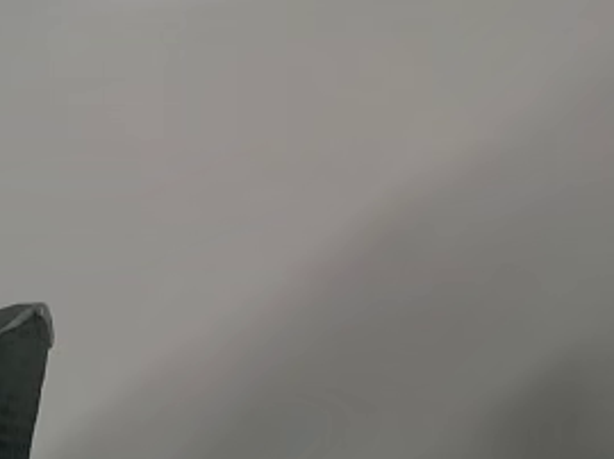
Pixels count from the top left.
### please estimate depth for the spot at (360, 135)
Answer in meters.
0.179 m

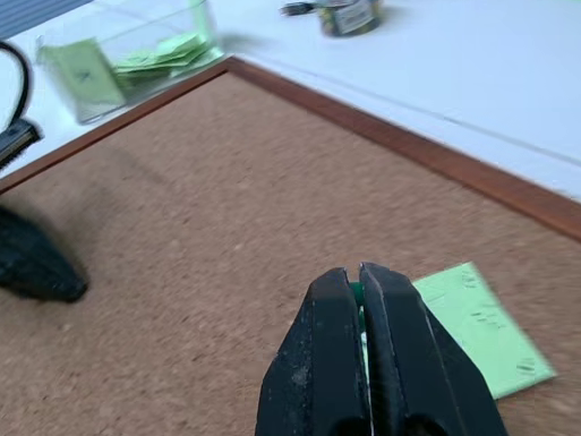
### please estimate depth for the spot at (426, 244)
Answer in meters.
0.186 m

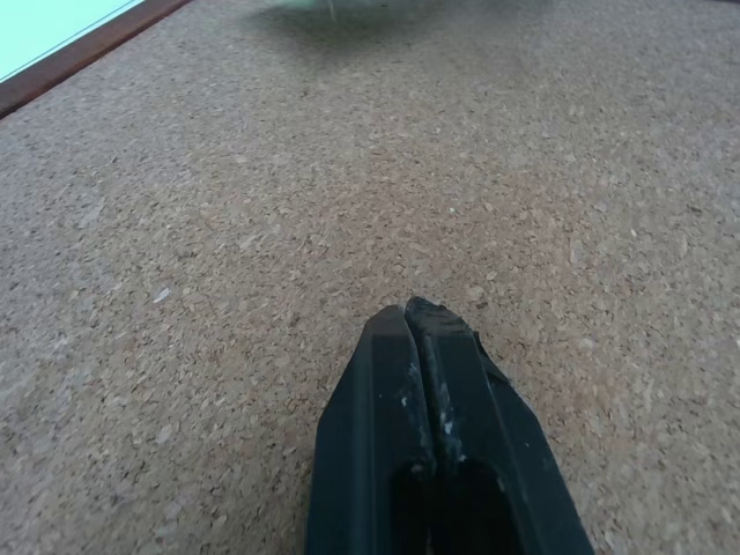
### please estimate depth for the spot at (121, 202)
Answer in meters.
0.134 m

